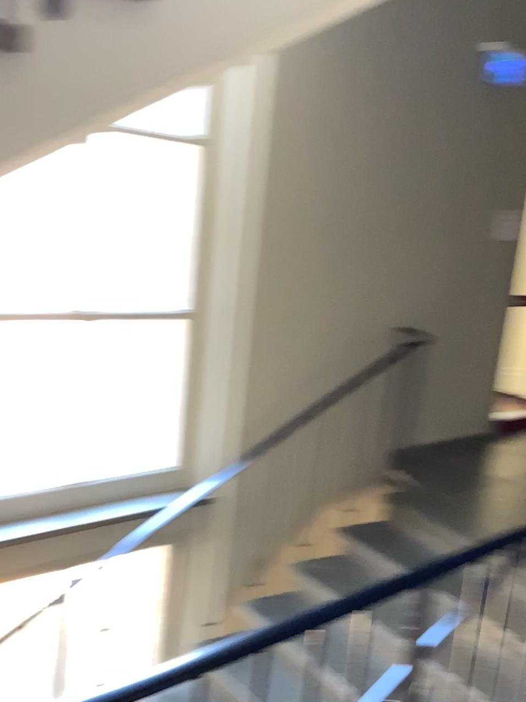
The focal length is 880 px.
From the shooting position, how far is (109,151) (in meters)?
4.17

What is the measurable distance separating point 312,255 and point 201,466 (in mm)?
1314

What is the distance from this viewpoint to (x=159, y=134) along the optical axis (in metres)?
4.33

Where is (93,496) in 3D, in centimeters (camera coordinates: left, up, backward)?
(85, -73, -446)

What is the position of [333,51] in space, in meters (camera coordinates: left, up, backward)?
(-0.37, 1.54, -4.66)

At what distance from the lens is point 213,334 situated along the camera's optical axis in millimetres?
4783

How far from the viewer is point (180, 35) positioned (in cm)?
199

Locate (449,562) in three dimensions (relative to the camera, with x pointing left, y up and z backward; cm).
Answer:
(-99, -112, -458)

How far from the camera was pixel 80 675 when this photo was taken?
460 centimetres

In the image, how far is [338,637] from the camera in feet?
14.5

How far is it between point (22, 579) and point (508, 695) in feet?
7.42

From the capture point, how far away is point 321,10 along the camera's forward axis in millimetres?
2200

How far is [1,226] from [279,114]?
61.3 inches

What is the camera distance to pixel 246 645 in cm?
454

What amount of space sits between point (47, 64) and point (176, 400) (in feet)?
10.0

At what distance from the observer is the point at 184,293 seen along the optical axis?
4628 mm
